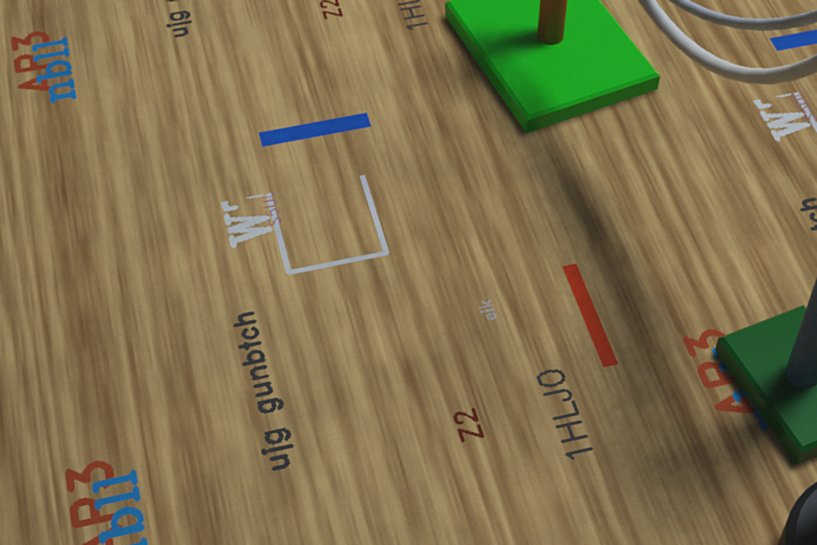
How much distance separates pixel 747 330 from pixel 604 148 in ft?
0.522

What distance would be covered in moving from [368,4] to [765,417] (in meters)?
0.384

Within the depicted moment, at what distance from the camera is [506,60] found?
905 mm

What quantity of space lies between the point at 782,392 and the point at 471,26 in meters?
0.314

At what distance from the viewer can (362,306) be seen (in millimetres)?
806

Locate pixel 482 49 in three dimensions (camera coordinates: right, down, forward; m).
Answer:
(0.046, -0.137, 0.911)

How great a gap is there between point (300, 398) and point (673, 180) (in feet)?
0.854

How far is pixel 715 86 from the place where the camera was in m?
0.911

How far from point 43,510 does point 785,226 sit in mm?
435

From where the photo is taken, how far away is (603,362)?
30.79 inches

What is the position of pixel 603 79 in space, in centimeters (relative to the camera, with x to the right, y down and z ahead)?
(11.8, -11.7, 89.4)

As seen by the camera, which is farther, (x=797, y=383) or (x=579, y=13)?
(x=579, y=13)

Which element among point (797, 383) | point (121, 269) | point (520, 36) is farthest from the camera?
point (520, 36)

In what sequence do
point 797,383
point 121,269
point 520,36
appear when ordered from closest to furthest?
point 797,383 < point 121,269 < point 520,36

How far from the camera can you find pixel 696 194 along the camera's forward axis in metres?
0.855

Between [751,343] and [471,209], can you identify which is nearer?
[751,343]

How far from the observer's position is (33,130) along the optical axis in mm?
891

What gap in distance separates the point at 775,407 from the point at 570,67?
26.2 cm

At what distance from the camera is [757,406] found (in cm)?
75.9

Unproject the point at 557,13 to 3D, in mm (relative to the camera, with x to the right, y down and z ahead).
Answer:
(90, -157, 893)

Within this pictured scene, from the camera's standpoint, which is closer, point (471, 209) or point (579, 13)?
point (471, 209)

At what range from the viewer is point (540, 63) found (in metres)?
0.903

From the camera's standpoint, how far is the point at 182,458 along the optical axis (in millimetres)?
747
